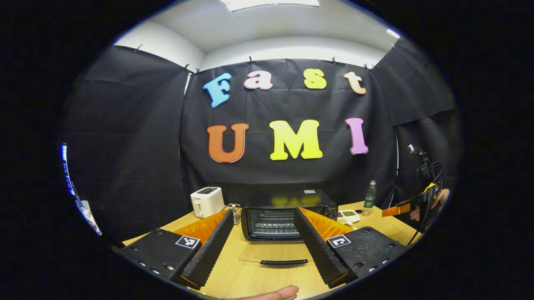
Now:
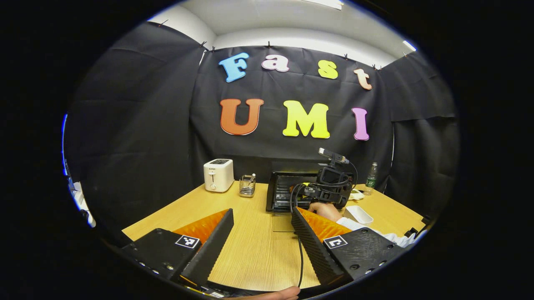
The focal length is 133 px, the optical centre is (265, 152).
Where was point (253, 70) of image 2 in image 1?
[236, 91]
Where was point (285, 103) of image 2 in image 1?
[271, 124]
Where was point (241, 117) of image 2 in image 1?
[228, 144]
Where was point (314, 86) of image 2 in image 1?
[302, 101]
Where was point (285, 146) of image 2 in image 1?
[274, 171]
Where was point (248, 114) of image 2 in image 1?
[234, 141]
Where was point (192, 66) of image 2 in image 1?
[177, 92]
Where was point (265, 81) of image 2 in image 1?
[249, 103]
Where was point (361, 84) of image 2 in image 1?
[354, 90]
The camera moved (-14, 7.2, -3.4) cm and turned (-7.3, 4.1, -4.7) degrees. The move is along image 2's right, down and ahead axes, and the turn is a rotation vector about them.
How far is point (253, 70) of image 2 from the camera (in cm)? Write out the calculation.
In image 1: (236, 91)
Lens distortion: too large to triangulate
Depth by eye ≈ 85.9 cm
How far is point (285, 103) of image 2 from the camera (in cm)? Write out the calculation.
In image 1: (271, 124)
Lens distortion: too large to triangulate
Depth by eye ≈ 88.0 cm
